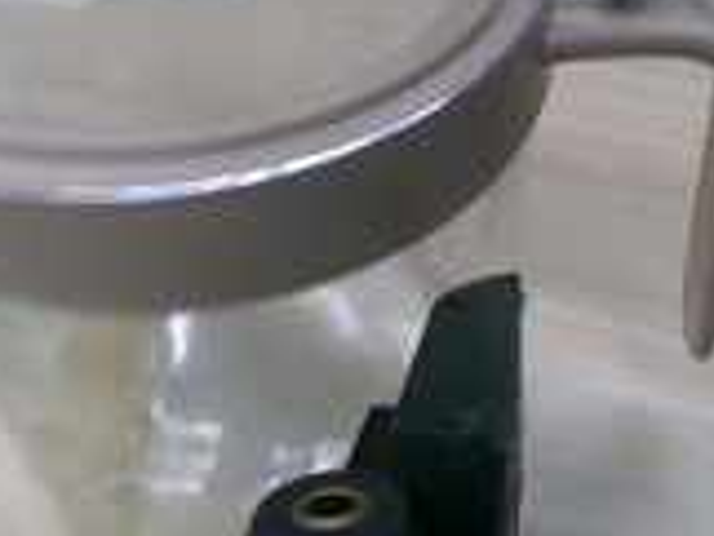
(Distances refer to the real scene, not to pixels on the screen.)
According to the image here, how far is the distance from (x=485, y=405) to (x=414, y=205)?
24 mm

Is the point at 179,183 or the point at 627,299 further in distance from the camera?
the point at 627,299

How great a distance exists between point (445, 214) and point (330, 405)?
0.286 ft

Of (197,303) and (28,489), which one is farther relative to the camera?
(28,489)

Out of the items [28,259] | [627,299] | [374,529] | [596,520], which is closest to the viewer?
[374,529]

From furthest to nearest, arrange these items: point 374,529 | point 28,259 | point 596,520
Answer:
point 596,520 → point 28,259 → point 374,529

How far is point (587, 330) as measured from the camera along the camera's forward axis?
18.3cm

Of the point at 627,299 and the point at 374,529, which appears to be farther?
the point at 627,299

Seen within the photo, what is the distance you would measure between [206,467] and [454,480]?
10.5cm

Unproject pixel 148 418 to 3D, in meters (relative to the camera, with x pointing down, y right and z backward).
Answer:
(0.026, -0.035, -0.179)

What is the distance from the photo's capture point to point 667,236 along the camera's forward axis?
0.645ft

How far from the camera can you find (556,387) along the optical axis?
0.576 ft

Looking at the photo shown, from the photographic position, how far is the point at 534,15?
0.308 feet

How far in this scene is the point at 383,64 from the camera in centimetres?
8.8

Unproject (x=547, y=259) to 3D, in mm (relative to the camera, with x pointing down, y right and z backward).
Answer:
(-2, 39, -195)

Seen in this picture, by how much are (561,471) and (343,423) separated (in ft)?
0.129

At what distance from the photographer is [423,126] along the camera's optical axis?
86 mm

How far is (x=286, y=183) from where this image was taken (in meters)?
0.083

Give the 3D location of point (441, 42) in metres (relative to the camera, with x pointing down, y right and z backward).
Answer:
(-0.021, 0.008, -0.089)

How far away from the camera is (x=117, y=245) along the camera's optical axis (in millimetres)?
86

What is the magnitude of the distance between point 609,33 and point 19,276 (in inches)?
2.41

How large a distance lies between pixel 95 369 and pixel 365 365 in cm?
4.8

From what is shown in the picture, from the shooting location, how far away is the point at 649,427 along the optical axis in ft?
0.554
